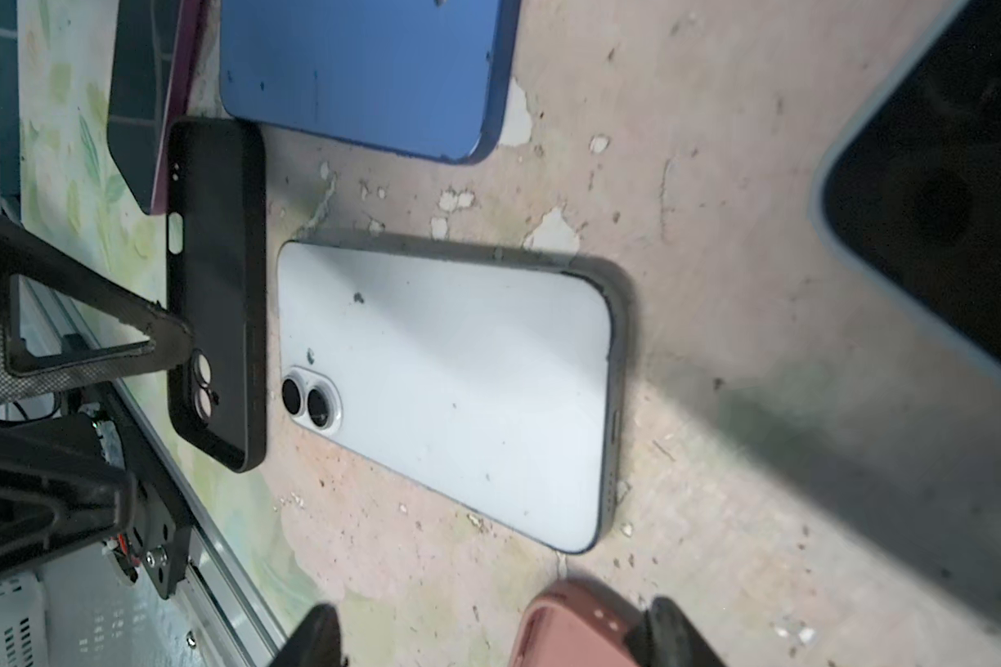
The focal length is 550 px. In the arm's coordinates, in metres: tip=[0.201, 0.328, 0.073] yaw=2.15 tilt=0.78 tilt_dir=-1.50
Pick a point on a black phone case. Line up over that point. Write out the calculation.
Black phone case: at (217, 273)
Going straight down, the gripper lands at: (636, 503)
Gap right in the image ≈ -0.200 m
Gap up in the image ≈ 0.049 m
Image right, in the arm's axes = (cos(yaw), sin(yaw)) = (cos(2.15), sin(2.15)) = (-0.547, 0.837)
Image up, in the arm's axes = (-sin(yaw), cos(yaw)) = (-0.837, -0.547)
Move = gap right × image right + gap up × image up = -0.200 × (-0.547, 0.837) + 0.049 × (-0.837, -0.547) = (0.068, -0.194) m
Goal = tip + move = (0.201, 0.328) + (0.068, -0.194) = (0.269, 0.134) m
Distance to move = √(0.068² + (-0.194)²) = 0.206 m
Already lined up (within 0.02 m)? 0.206 ≥ 0.02, so no
